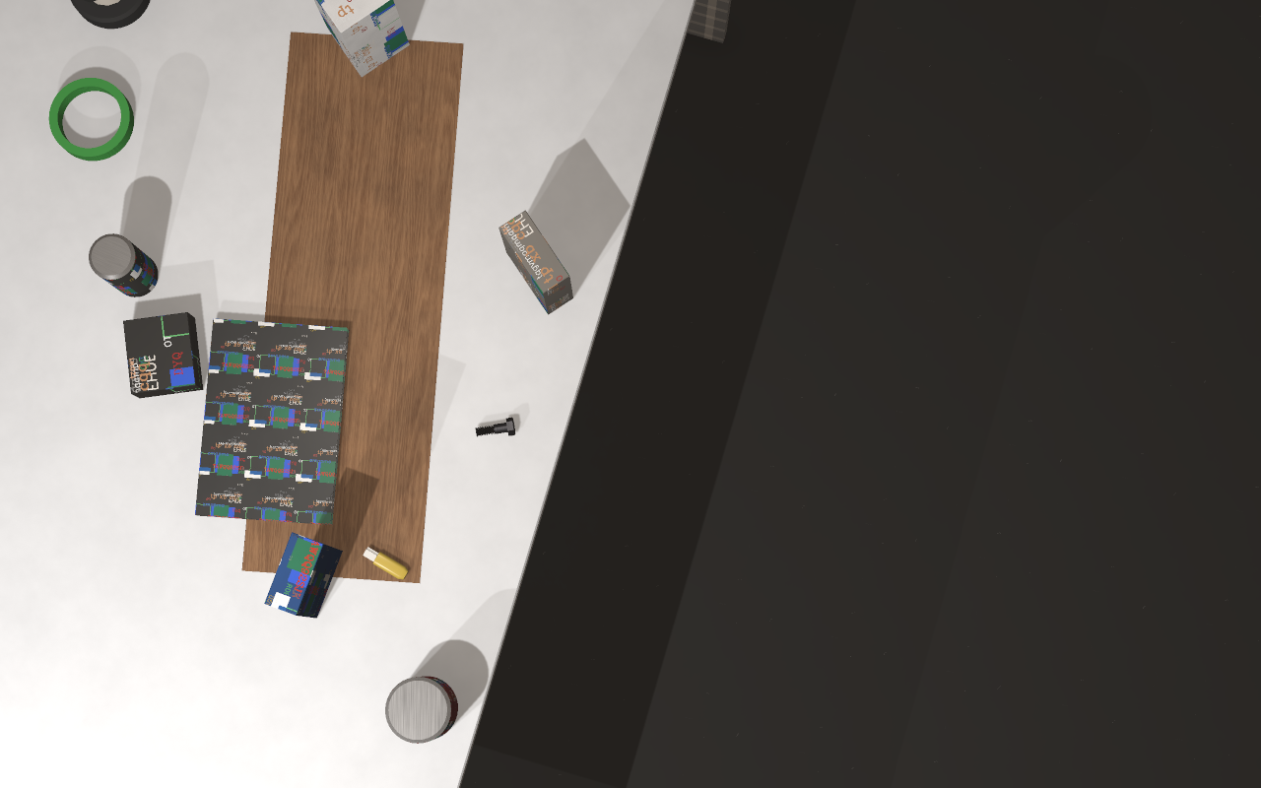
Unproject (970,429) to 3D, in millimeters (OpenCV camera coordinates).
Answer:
(545, 58, 3603)

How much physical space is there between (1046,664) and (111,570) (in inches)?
62.11

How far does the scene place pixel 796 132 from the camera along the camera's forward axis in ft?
12.009

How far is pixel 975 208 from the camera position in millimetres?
3645

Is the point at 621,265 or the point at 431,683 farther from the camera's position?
the point at 621,265

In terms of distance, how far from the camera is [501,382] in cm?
267.3

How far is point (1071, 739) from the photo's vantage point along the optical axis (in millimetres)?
3546

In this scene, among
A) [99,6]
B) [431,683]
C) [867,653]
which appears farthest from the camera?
[867,653]

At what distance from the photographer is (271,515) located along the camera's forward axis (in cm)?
263.7

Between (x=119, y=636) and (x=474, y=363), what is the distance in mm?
524

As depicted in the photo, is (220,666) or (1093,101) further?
(1093,101)

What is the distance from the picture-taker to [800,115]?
3.664 metres

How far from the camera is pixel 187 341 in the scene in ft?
8.633

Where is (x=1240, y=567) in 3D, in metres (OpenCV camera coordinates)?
(0.970, 0.276, 3.577)

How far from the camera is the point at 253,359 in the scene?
2659 mm

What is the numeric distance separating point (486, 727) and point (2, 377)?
3.786 ft

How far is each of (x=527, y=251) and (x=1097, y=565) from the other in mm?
1422
